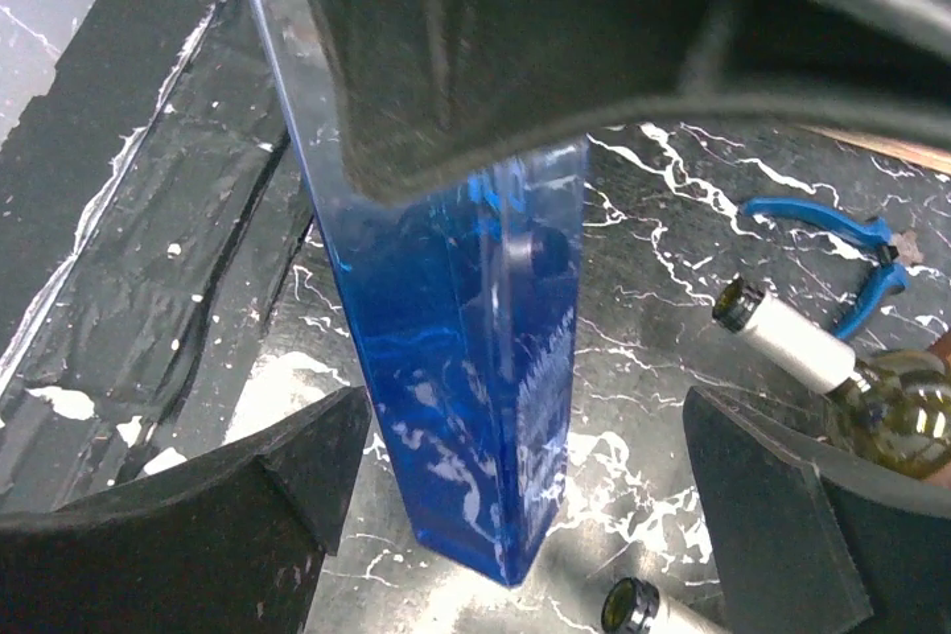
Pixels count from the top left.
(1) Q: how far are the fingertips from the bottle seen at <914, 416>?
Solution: 23.0 cm
